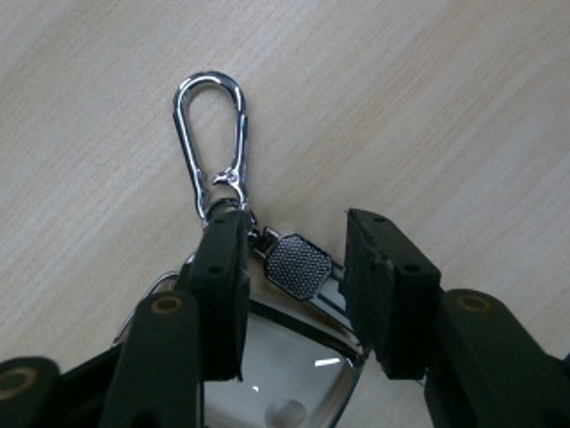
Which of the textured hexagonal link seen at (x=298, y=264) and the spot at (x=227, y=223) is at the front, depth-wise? spot at (x=227, y=223)
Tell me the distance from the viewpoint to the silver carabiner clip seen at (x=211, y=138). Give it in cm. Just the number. 11.8
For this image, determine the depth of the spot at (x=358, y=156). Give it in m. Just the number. 0.123
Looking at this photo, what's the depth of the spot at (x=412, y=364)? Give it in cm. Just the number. 7.5
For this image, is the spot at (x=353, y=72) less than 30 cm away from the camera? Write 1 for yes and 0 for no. 1
